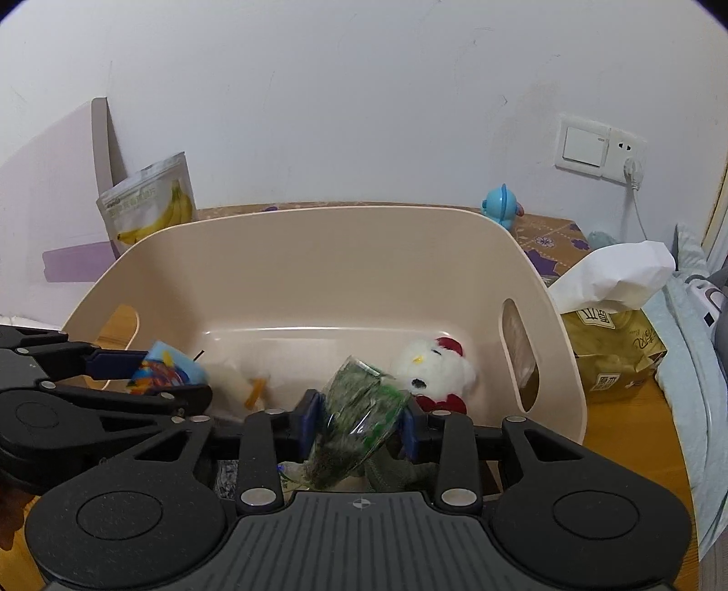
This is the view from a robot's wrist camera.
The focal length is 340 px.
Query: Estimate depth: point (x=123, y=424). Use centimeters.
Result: Roughly 10.0 centimeters.
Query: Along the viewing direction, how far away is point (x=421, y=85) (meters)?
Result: About 0.378 meters.
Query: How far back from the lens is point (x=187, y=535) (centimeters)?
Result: Somewhere near 4.2 centimeters.
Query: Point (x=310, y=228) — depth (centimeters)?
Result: The camera is 24.3 centimeters from point (x=310, y=228).
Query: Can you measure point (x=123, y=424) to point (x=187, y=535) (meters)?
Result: Roughly 0.083 meters.
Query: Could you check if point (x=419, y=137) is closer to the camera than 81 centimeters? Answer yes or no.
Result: yes
